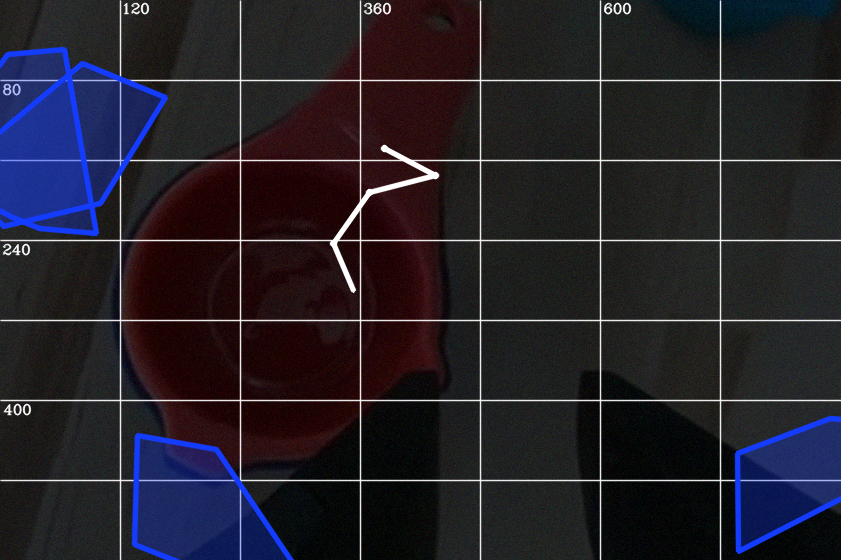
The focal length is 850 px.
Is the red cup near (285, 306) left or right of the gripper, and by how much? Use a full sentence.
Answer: Centering the tool tip on the red cup near (285, 306) calls for a sideways translation of 5.7 cm to the left.
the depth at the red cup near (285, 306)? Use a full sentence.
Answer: In camera coordinates, the red cup near (285, 306) has a depth of 25.4 cm.
